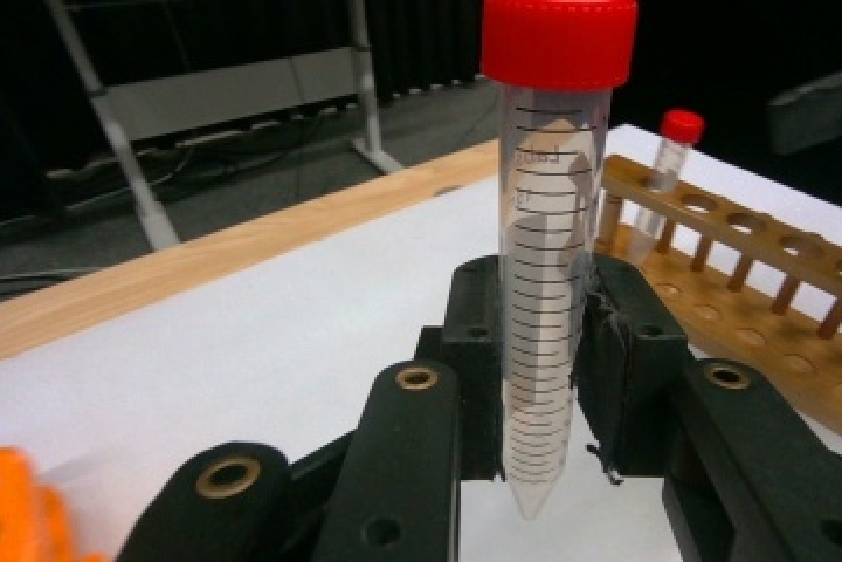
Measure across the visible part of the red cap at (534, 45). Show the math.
Real size ≈ 1.9 cm
Edges: (482, 45), (630, 45)
Apparent size = 630 - 482 = 148 px
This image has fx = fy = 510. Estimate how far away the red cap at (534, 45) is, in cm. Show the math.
Distance = focal length × real size / apparent size = 510 × 1.9 / 148 = 6.5 cm
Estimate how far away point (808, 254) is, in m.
0.274
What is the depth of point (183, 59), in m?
1.603
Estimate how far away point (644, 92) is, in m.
1.141
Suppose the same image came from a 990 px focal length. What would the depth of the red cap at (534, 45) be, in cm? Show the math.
Distance = focal length × real size / apparent size = 990 × 1.9 / 148 = 12.7 cm
